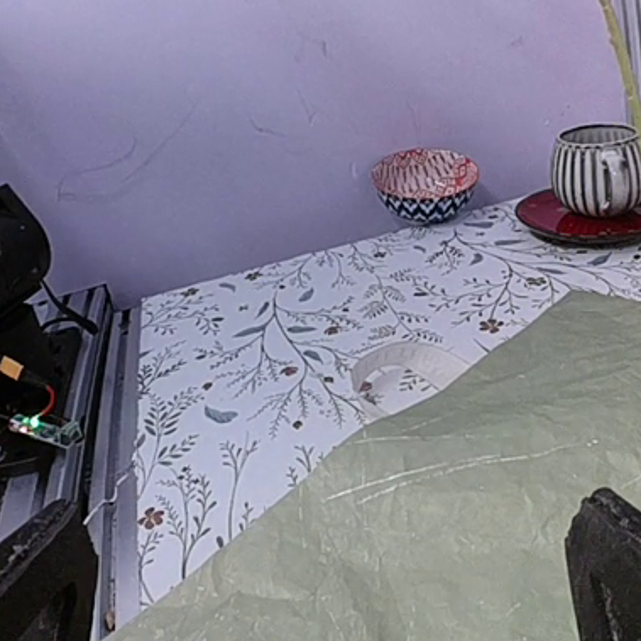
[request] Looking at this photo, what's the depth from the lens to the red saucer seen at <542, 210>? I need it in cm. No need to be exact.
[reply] 54 centimetres.
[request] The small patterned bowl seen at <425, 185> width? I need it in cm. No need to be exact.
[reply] 10 centimetres.
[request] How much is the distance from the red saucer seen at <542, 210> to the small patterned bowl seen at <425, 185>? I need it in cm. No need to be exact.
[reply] 14 centimetres.
